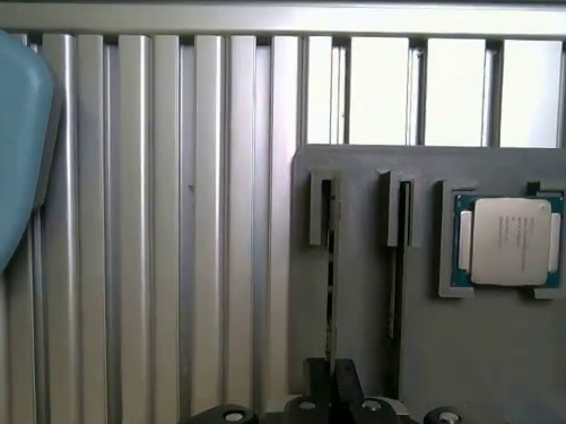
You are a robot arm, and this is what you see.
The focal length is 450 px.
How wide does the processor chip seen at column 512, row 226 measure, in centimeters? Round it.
Looks like 4 cm.
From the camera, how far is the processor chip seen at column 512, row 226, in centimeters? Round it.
21 cm from the camera.
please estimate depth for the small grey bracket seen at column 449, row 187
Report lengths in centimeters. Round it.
I'd estimate 21 cm.
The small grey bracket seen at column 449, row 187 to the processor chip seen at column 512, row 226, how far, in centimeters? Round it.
About 4 cm apart.
